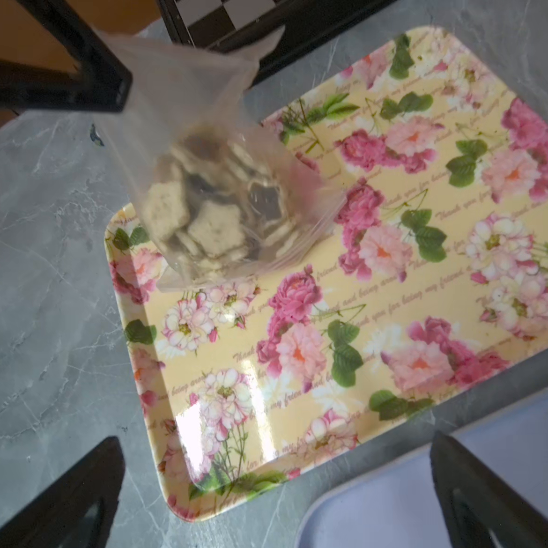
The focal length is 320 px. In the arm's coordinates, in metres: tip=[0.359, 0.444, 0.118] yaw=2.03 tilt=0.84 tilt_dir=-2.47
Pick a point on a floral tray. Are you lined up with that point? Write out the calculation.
Floral tray: at (422, 291)
Spot straight below the gripper: (319, 426)
Error right in the picture ~ 0.065 m
Error up in the picture ~ 0.071 m
Picture right, in the arm's axes = (cos(yaw), sin(yaw)) = (cos(2.03), sin(2.03)) = (-0.443, 0.896)
Picture up, in the arm's axes = (-sin(yaw), cos(yaw)) = (-0.896, -0.443)
Move = error right * picture right + error up * picture up = 0.065 * (-0.443, 0.896) + 0.071 * (-0.896, -0.443) = (-0.092, 0.027) m
Goal = tip + move = (0.359, 0.444) + (-0.092, 0.027) = (0.267, 0.471) m
Length of the move = sqrt((-0.092)**2 + 0.027**2) = 0.096 m
Lined up (within 0.02 m)? 0.096 >= 0.02, so no
